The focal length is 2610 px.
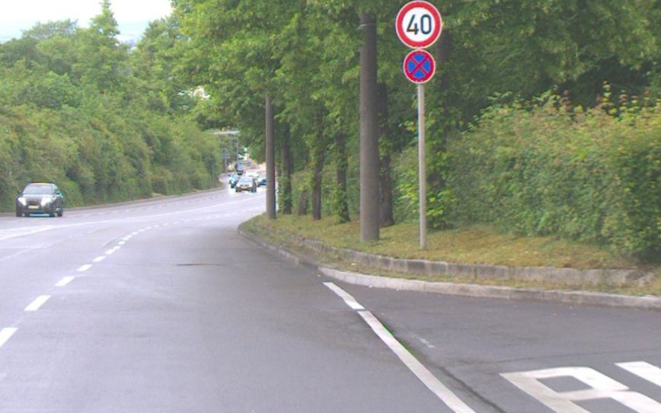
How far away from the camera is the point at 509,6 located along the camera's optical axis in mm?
34285

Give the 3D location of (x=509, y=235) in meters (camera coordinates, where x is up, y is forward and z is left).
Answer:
(-0.37, 34.09, -2.32)

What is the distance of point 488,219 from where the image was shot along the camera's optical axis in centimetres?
3785

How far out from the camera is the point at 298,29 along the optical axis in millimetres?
49049

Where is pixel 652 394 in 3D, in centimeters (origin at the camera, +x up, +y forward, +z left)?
(-118, 1661, -203)

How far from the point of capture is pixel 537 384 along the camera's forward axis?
58.6ft

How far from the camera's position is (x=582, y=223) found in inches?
1133

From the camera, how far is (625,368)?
1864 cm

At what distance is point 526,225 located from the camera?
3321 cm

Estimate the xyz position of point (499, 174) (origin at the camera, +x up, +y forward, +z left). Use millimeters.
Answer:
(425, 34913, -2258)

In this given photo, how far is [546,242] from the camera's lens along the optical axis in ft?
102

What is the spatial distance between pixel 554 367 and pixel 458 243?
1555cm

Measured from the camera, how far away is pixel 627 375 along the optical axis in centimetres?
1776

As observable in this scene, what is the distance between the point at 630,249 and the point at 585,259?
1150mm
